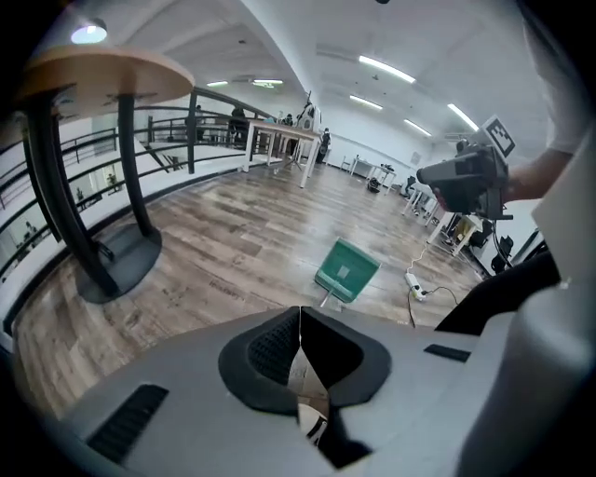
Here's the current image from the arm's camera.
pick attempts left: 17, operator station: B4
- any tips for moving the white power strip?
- unplug first, don't yank the cord
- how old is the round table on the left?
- can't tell from the photo
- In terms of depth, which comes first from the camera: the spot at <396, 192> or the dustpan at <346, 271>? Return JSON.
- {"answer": "dustpan at <346, 271>"}
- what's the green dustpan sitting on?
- the wood-look floor
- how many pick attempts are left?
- There are 17 pick attempts left.
